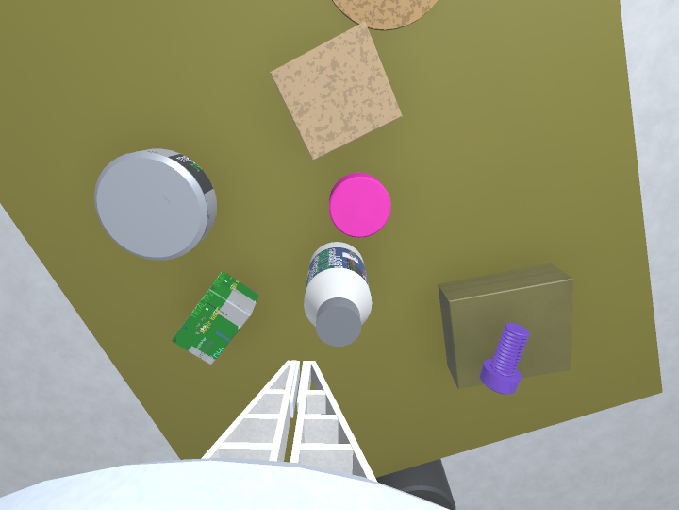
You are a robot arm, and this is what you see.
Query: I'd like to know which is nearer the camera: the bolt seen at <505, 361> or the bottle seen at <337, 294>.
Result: bottle
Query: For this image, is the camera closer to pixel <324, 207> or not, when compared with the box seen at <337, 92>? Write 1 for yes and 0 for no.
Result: 0
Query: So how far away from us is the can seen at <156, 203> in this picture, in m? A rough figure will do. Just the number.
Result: 0.29
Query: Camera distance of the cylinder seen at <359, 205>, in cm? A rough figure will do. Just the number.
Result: 30
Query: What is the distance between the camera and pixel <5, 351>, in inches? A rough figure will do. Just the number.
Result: 51
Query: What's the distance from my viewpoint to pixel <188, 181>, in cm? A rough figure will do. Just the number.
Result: 28
